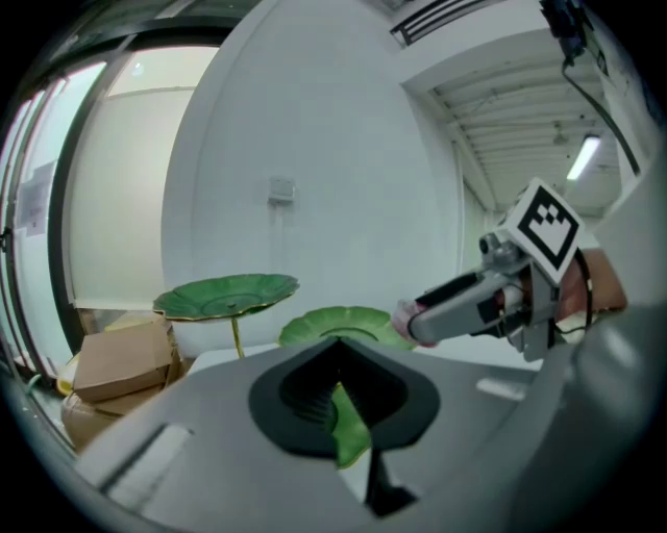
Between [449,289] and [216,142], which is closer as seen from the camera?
[449,289]

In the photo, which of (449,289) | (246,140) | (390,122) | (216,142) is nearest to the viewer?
(449,289)

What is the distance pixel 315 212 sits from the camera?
58.0 centimetres

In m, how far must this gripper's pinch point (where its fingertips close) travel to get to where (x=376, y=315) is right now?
0.20

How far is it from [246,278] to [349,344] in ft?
0.68

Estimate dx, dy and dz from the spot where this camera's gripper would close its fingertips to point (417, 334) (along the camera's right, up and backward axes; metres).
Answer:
(0.067, -0.014, -0.017)

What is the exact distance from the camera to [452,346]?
0.41 meters

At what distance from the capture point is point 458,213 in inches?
57.98

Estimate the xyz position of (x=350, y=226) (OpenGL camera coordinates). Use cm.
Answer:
(6.8, 15.3, -67.1)

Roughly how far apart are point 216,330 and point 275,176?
1.816 ft

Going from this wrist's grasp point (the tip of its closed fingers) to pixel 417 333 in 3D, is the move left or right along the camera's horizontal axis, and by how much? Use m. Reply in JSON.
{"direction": "right", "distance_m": 0.067}

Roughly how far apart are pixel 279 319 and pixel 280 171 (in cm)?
53.4

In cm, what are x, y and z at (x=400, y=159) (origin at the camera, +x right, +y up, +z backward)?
(40.4, 62.8, -82.8)

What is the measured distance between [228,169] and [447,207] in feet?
5.50

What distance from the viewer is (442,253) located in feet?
4.11

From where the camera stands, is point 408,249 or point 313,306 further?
point 408,249

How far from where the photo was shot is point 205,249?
394mm

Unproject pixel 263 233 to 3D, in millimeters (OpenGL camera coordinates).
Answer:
(-238, 92, -489)

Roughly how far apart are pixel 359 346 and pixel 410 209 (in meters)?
1.01

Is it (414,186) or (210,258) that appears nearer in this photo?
(210,258)

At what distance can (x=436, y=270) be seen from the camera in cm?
120.3

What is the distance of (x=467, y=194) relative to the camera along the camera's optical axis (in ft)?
7.60

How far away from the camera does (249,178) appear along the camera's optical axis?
44.1 cm

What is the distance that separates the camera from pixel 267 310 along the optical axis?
51.7 centimetres

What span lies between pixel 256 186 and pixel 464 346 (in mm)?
875

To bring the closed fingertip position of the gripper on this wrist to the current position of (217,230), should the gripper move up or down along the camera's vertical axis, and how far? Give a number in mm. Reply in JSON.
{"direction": "up", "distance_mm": 148}

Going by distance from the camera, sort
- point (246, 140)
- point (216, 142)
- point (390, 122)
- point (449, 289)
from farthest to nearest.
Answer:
1. point (390, 122)
2. point (246, 140)
3. point (216, 142)
4. point (449, 289)
